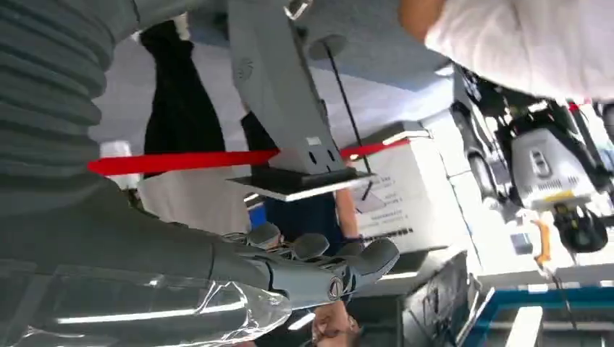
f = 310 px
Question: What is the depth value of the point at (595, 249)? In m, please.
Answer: 1.460 m

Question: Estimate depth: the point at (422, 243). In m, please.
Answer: 5.518 m

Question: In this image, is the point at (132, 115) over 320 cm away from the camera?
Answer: no

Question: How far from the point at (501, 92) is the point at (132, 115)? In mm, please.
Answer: 2454 mm

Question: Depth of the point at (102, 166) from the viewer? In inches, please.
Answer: 30.5 in

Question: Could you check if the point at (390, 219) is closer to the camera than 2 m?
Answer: no

